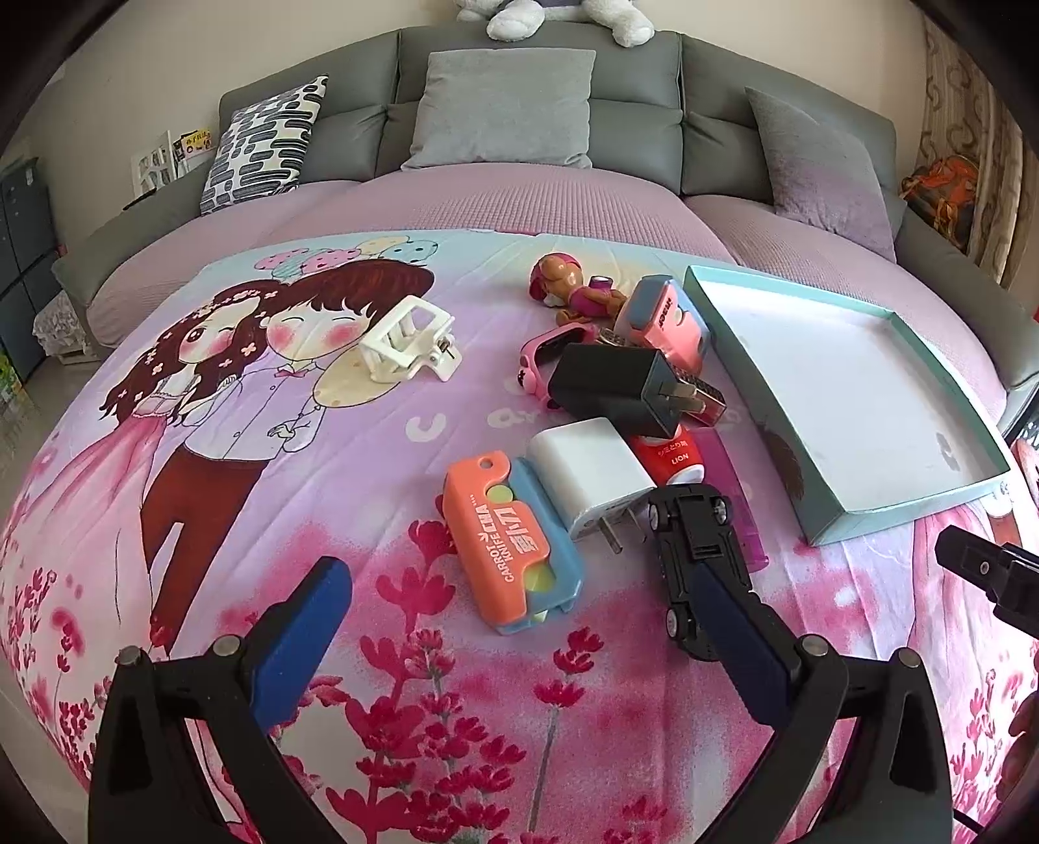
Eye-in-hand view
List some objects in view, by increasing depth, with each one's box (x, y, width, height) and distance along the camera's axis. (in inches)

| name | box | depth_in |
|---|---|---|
| black toy car | [648, 484, 104, 178] | 5.5 |
| black power adapter | [548, 343, 155, 97] | 5.9 |
| white power adapter | [527, 417, 129, 121] | 6.1 |
| red bottle | [627, 426, 78, 60] | 6.6 |
| purple plastic case | [686, 427, 83, 146] | 6.8 |
| white plastic claw clip | [359, 295, 103, 88] | 8.1 |
| pink toy watch | [518, 323, 80, 87] | 8.8 |

